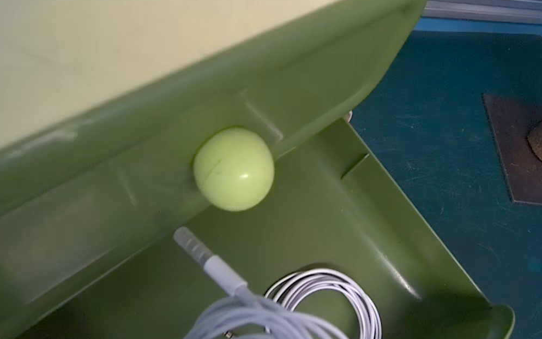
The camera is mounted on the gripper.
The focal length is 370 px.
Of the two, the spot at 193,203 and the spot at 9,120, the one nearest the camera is the spot at 9,120.
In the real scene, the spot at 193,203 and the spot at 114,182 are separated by 0.033 metres, point to point.
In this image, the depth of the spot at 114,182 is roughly 0.094 metres.
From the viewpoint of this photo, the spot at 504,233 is 0.338 metres away.
